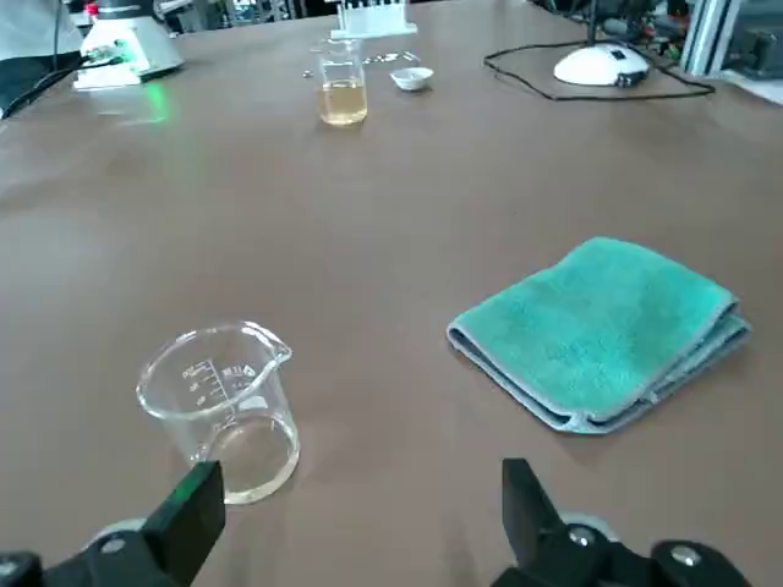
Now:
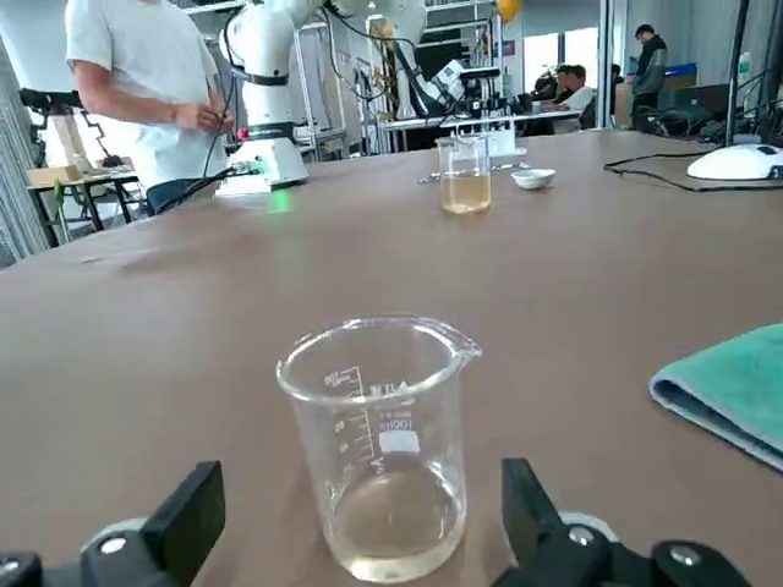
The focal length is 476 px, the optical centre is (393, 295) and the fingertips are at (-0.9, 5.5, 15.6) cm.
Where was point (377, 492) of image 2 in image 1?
[236, 442]
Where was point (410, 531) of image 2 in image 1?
[259, 469]
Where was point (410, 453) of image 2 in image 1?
[260, 409]
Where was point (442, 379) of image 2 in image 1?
[263, 380]
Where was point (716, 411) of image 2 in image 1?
[482, 353]
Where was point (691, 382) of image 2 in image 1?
[472, 329]
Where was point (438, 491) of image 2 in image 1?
[280, 435]
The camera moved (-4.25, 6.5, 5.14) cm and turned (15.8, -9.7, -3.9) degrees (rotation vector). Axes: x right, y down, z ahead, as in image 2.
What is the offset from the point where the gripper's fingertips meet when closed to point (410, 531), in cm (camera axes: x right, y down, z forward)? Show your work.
In image 1: (259, 469)
Lens distortion: small
Without the rotation = (259, 469) rotated by (-15.8, 9.7, 3.9) degrees = (312, 620)
Parallax in x = 312 - 410 = -98 px
Pixels from centre = 312 - 393 = -81 px
Depth = (focal length · move right - pixels from centre · move ahead) / parallax = (476 · (-4.25) - (-81) · 5.14) / (-98) = (-2023 - (-416.34)) / (-98) = -1606.66 / (-98) = 16.4 cm
Right of the camera = (x - centre x) · depth / focal length = (410 - 393) · 16.4 / 476 = 0.6 cm
Down from the camera = (y - centre y) · depth / focal length = (531 - 295) · 16.4 / 476 = 8.1 cm
Offset = (right, down, depth) - fingertips = (0.6, 8.1, 16.4) - (-0.9, 5.5, 15.6) = (1.5, 2.6, 0.8) cm
Between the fingers? no
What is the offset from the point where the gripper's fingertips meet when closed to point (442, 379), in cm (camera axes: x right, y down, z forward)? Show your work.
In image 1: (263, 380)
Lens distortion: small
Without the rotation = (263, 380) rotated by (-15.8, 9.7, 3.9) degrees = (329, 514)
Parallax in y = 514 - 379 = 135 px
Pixels from centre = 514 - 295 = 219 px
Depth = (focal length · move down - pixels from centre · move ahead) / parallax = (476 · 6.5 - 219 · 5.14) / 135 = (3094 - 1125.66) / 135 = 1968.34 / 135 = 14.6 cm
Right of the camera = (x - centre x) · depth / focal length = (442 - 393) · 14.6 / 476 = 1.5 cm
Down from the camera = (y - centre y) · depth / focal length = (379 - 295) · 14.6 / 476 = 2.6 cm
Offset = (right, down, depth) - fingertips = (1.5, 2.6, 14.6) - (-0.9, 5.5, 15.6) = (2.4, -2.9, -1.0) cm
Between the fingers? no
